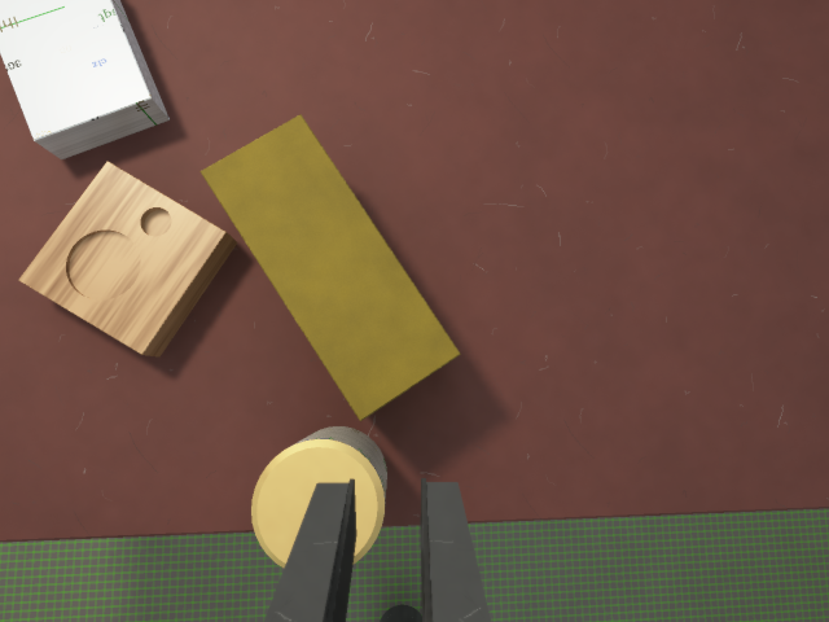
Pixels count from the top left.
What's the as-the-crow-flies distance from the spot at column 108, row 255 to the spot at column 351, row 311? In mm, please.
192
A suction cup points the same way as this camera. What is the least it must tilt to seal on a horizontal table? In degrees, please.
8
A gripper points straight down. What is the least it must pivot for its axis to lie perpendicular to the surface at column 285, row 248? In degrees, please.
0
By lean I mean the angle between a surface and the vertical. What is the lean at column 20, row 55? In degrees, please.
90
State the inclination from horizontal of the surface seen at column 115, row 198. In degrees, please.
0
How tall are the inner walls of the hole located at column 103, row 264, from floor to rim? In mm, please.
4
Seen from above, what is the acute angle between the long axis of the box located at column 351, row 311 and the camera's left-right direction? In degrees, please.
57
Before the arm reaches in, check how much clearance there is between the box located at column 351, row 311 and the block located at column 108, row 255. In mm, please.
11
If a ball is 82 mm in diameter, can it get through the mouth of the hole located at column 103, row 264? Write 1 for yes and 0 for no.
0
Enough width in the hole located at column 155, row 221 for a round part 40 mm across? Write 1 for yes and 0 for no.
0
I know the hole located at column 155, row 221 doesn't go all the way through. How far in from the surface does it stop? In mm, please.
6
